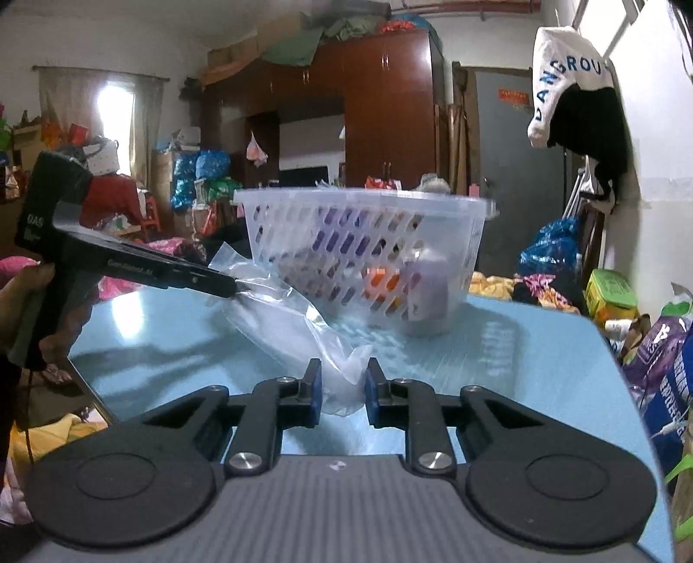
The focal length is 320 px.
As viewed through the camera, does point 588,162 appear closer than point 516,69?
Yes

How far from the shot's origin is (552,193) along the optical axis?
2213mm

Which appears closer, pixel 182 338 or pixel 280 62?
pixel 182 338

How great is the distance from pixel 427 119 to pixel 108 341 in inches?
102.07

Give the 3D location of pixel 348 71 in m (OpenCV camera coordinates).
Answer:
(0.036, -1.959, 2.367)

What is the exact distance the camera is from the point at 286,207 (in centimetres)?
33.7

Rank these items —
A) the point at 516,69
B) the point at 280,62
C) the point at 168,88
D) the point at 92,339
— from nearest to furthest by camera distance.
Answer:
the point at 92,339 → the point at 516,69 → the point at 280,62 → the point at 168,88

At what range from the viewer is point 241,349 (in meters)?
0.262

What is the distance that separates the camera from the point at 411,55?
209.3cm

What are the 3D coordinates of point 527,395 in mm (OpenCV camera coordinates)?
(132, 73, 199)

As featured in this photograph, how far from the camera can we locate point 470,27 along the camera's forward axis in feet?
7.107

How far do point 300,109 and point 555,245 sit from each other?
2660mm

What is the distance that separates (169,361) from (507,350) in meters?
0.293

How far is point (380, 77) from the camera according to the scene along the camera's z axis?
7.462 feet

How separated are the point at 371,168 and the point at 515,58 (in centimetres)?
181.7

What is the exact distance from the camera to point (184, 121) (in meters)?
3.310

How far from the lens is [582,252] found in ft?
4.379

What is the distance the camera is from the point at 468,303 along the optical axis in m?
0.382

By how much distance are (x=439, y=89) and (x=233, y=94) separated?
220.8cm

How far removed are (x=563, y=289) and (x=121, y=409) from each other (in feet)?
4.349

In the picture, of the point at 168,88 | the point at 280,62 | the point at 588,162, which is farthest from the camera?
the point at 168,88

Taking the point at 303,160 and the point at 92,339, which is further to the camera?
the point at 303,160

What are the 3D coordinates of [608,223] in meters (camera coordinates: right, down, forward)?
(1.242, -0.330, 1.122)
